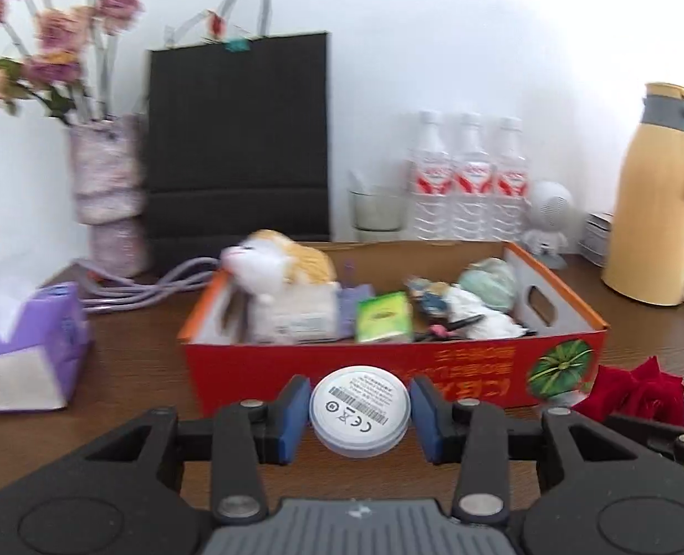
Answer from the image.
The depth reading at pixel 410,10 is 19.9 in.
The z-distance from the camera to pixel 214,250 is 20.7 in.
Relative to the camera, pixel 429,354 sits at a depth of 10.7 in.
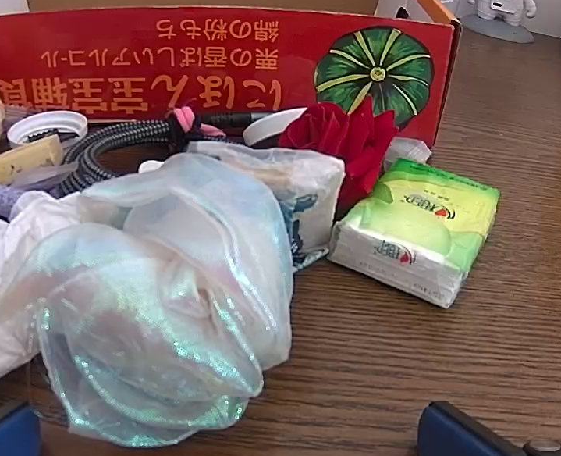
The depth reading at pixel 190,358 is 4.7 in.
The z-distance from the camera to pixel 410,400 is 6.3 in.
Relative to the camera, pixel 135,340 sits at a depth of 4.7 in.
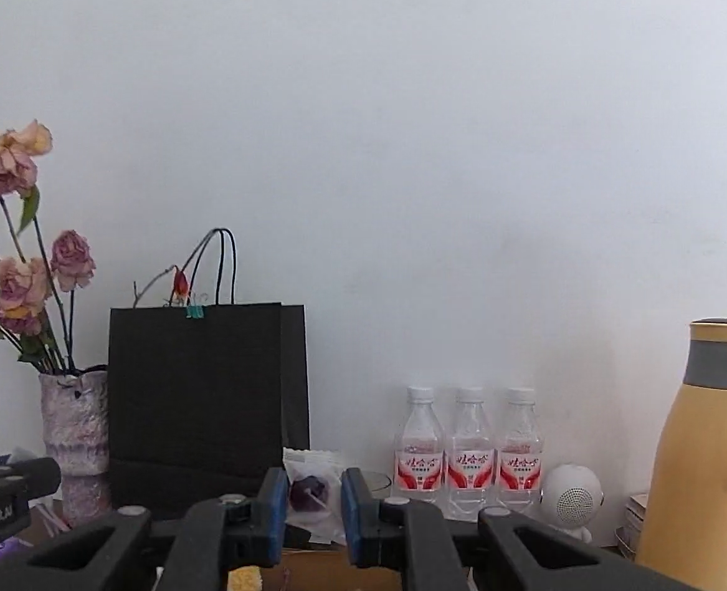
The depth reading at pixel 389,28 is 23.7 in.
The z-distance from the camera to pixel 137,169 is 25.0 in.
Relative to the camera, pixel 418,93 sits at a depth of 23.2 in.
